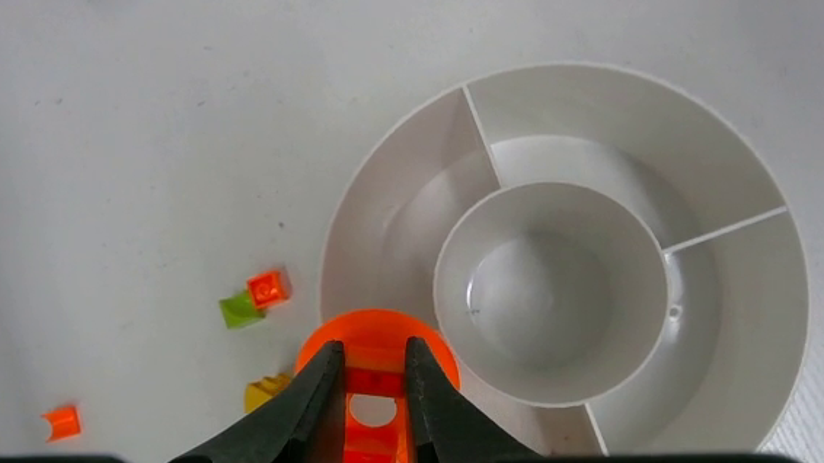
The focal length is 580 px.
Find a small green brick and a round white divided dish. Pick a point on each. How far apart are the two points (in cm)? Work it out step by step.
Small green brick: at (238, 309), depth ~ 29.6 cm
Round white divided dish: at (613, 131), depth ~ 20.6 cm
Gap in the image plane ~ 17.4 cm
Depth gap = 29.6 - 20.6 = 9.0 cm
Straight-line distance = sqrt(gap in the image plane**2 + depth gap**2) = sqrt(17.4**2 + 9.0**2) = 19.6 cm
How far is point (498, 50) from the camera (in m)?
0.283
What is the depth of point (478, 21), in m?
0.286
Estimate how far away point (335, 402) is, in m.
0.111
